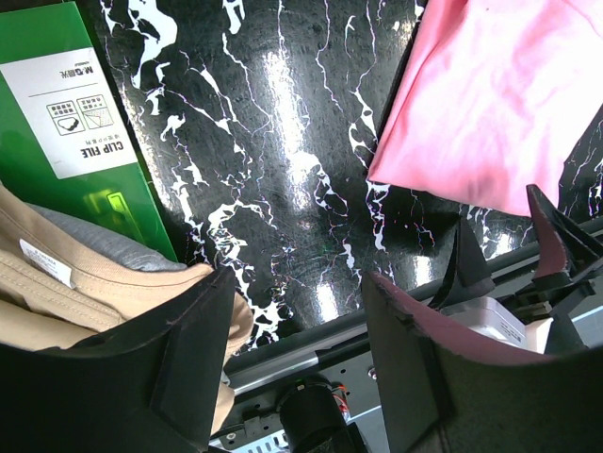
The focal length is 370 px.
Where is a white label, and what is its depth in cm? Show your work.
Location: (61, 92)
Endpoints: (31, 128), (111, 95)
Span in the image = √((111 - 31)² + (128 - 95)²) = 87 px
True span ≈ 5.3 cm
Depth = focal length × true span / span in the image = 370 × 5.3 / 87 = 22.5 cm
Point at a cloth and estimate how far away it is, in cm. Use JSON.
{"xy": [499, 94], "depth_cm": 31.6}
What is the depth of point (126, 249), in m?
0.232
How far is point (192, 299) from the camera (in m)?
0.105
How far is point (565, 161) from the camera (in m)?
0.393
